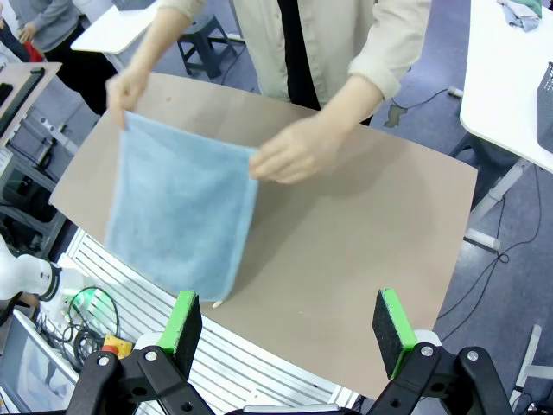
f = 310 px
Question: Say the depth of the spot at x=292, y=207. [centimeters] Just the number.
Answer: 72.9

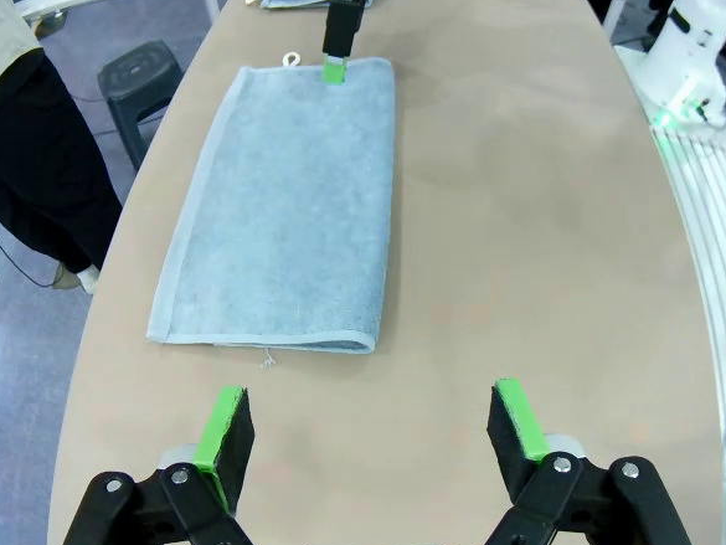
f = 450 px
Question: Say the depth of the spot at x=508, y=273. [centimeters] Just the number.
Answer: 38.1

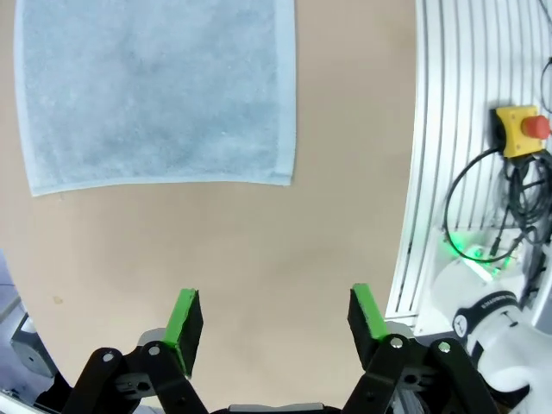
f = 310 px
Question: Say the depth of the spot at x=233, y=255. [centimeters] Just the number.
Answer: 36.2

